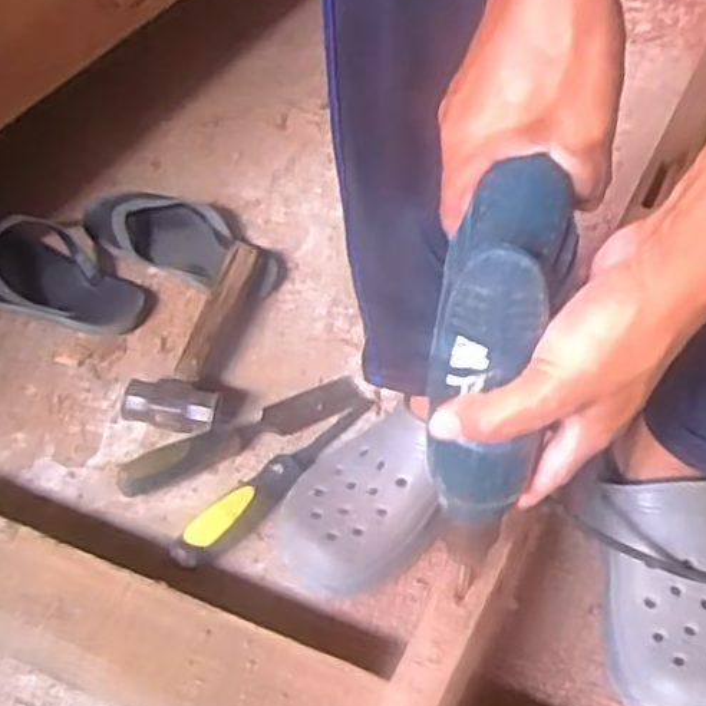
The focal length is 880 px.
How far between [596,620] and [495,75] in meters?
0.453

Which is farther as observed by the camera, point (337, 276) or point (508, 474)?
point (337, 276)

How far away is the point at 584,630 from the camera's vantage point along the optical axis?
67.0 cm

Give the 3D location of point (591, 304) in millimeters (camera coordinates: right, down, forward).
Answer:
(99, -19, 371)

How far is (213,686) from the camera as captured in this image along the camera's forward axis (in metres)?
0.597

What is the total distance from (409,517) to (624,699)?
7.90 inches

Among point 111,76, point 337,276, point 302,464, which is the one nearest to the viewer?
point 302,464

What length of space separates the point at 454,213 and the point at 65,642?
430 millimetres

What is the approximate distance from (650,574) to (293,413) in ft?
1.129

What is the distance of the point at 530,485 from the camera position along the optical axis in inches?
17.67

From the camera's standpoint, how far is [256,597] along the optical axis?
677 mm

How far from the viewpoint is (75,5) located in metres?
0.965

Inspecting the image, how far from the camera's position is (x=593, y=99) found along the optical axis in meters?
0.374

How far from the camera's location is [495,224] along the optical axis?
38.7 centimetres

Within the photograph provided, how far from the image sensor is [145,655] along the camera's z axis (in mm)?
611

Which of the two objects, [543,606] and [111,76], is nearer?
[543,606]

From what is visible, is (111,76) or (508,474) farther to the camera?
(111,76)

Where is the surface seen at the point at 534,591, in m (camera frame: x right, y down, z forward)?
(0.144, 0.190, 0.692)

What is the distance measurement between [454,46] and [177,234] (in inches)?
22.55

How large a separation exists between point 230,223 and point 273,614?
505mm

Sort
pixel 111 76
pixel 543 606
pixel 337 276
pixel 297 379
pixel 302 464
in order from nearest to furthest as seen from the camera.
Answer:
pixel 543 606 < pixel 302 464 < pixel 297 379 < pixel 337 276 < pixel 111 76

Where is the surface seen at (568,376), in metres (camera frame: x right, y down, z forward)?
(0.090, 0.010, 0.371)

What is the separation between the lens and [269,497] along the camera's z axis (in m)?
0.750
